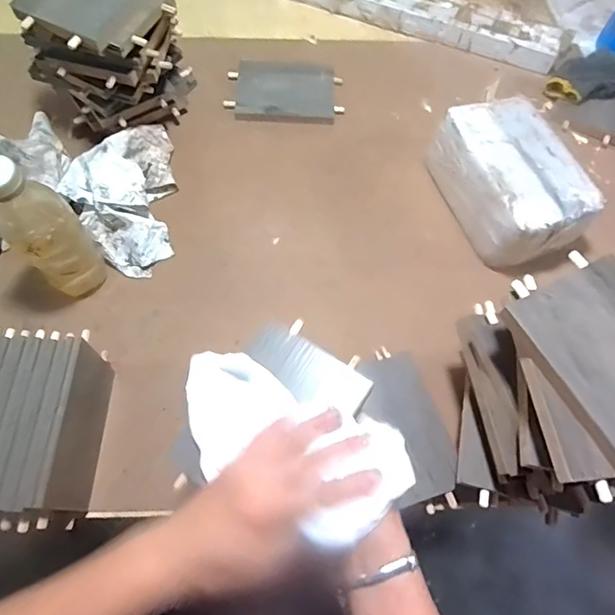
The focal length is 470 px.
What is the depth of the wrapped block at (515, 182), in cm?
61.8
